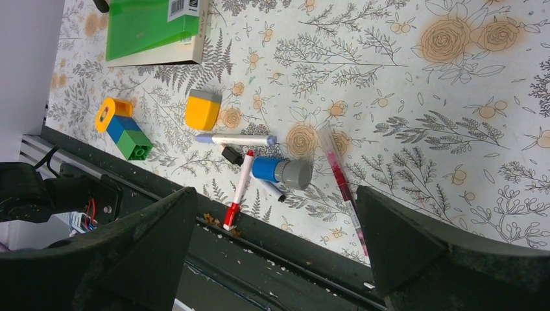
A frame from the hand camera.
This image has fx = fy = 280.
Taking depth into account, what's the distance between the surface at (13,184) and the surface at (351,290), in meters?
0.486 m
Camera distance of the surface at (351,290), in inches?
12.0 in
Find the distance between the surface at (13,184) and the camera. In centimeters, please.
40.2 cm
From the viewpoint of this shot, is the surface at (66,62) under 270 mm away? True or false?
false
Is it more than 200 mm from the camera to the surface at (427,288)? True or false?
false
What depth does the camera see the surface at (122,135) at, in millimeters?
436 mm
